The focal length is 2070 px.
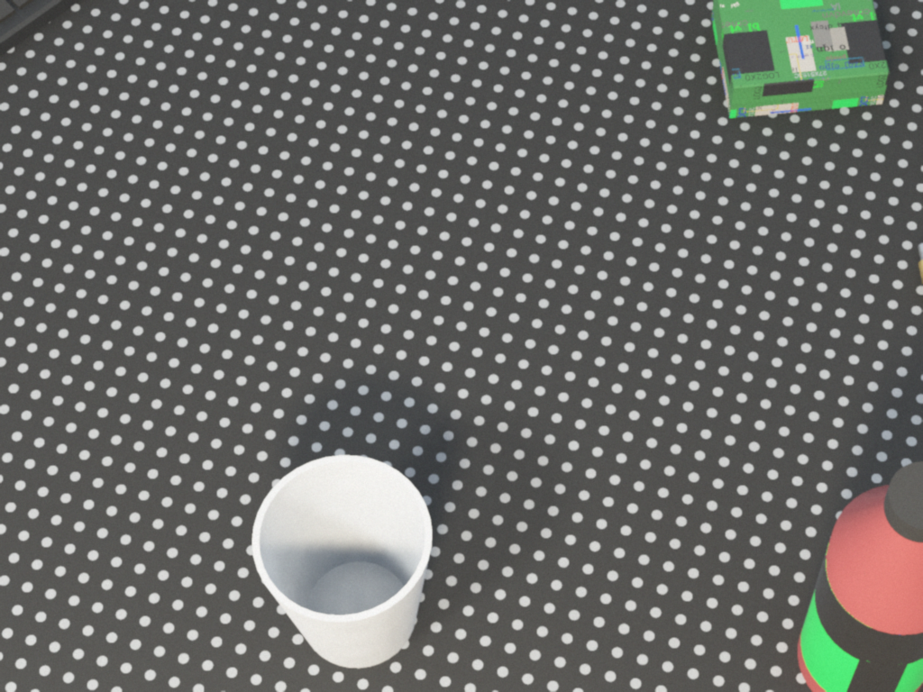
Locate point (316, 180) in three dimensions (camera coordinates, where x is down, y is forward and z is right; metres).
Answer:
(-0.090, 1.127, -0.079)

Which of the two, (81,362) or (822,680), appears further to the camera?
(81,362)

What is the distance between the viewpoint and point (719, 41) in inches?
45.12

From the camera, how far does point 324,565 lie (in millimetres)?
1008

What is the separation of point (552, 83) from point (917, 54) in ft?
0.67

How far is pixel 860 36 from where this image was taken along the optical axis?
1124mm

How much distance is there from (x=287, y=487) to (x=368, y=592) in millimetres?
94

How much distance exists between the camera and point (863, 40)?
112.3 centimetres

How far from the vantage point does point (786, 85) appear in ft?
3.65

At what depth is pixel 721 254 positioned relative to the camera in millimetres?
1097

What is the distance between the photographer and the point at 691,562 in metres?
1.01

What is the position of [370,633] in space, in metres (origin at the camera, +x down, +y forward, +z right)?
(0.130, 0.936, -0.041)

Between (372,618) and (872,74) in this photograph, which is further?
(872,74)

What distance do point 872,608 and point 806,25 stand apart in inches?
15.35

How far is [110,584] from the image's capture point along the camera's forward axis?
1020mm

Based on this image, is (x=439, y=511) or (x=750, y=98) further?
(x=750, y=98)
